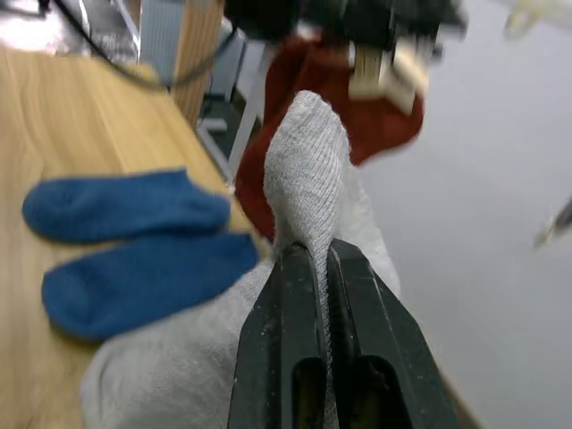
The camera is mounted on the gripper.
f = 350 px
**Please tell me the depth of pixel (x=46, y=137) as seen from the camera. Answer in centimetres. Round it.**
About 37 cm.

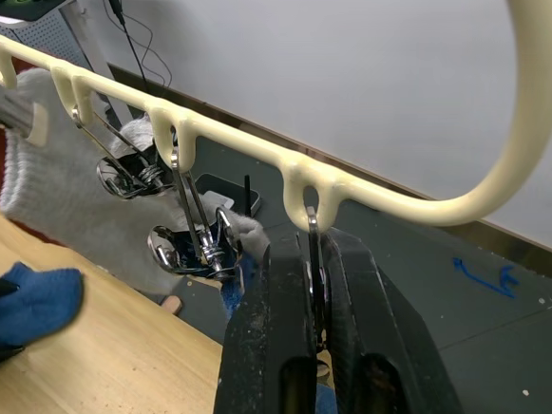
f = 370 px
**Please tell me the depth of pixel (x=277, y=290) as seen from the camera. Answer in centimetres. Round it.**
About 7 cm.

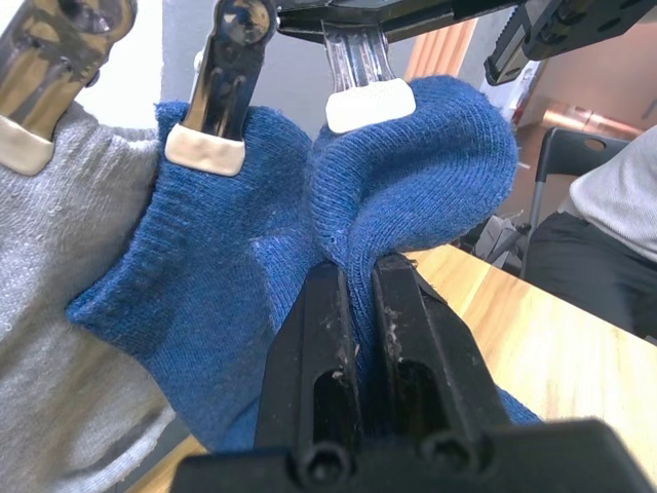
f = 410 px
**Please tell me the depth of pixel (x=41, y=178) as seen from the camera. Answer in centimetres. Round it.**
About 9 cm.

